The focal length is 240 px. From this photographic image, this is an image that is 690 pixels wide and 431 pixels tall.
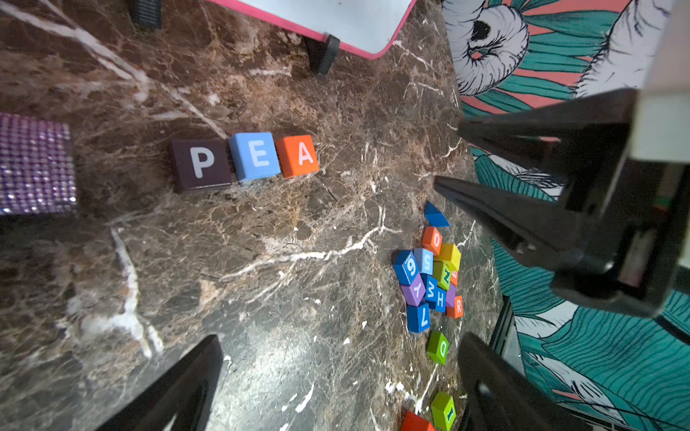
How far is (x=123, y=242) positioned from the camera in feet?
0.43

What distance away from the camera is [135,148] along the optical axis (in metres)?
0.14

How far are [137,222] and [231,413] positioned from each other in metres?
0.13

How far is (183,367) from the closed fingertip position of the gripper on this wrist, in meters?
0.05

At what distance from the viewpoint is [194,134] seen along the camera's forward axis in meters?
0.16

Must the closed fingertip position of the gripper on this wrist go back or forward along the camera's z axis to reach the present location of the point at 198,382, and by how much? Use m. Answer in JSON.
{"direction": "back", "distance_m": 0.017}

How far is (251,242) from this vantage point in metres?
0.18

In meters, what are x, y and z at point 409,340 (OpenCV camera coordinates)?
(0.090, 0.156, 0.307)

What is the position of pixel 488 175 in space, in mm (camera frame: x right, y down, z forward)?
(369, -78, 593)

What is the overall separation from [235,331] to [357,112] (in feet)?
0.78

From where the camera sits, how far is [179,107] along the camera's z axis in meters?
0.16

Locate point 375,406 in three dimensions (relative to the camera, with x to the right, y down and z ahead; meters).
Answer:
(0.039, 0.194, 0.254)

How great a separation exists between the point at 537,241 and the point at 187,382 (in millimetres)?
144

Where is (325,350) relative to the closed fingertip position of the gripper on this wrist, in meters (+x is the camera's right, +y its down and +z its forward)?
(-0.012, 0.069, 0.122)

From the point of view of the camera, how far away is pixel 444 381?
356mm

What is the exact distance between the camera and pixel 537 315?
0.60 metres

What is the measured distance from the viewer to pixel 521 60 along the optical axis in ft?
1.64

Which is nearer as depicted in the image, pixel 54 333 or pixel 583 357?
pixel 54 333

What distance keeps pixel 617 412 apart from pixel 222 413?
872 millimetres

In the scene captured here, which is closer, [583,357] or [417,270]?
[417,270]

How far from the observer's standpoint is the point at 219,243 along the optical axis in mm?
166

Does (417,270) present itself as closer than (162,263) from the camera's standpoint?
No

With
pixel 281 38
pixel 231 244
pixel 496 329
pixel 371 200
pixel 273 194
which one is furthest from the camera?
pixel 496 329

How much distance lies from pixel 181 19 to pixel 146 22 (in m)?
0.03

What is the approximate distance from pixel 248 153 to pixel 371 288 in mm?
183

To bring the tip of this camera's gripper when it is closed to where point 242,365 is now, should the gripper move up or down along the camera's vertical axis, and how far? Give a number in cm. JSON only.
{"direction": "down", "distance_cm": 5.1}

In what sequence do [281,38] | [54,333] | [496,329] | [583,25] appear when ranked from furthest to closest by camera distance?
[496,329] > [583,25] > [281,38] > [54,333]
